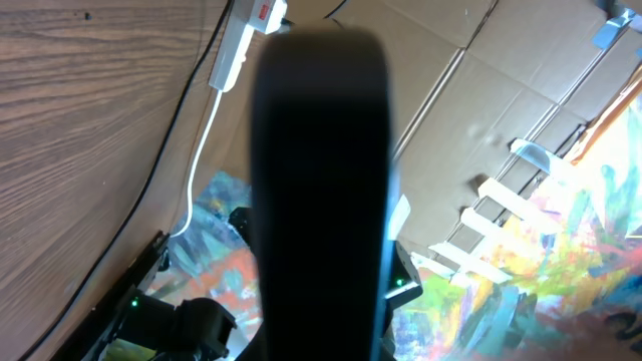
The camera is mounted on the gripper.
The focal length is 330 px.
Prompt: If I'm looking through this camera, how far away is pixel (444, 217)?
Response: Roughly 104.0 centimetres from the viewpoint.

Prompt: Where along the depth axis is pixel (522, 63), counting from the camera?
Response: The depth is 81.3 centimetres.

Prompt: What's the depth of pixel (141, 161) in this frame?
Response: 35.7 centimetres.

